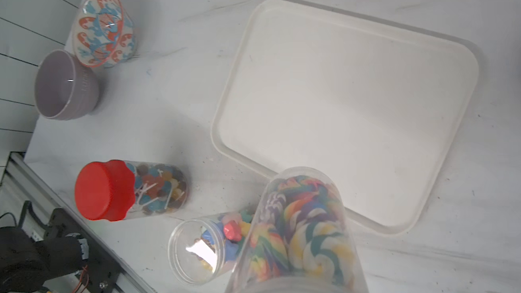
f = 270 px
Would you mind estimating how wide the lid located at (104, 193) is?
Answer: Approx. 0.070m.
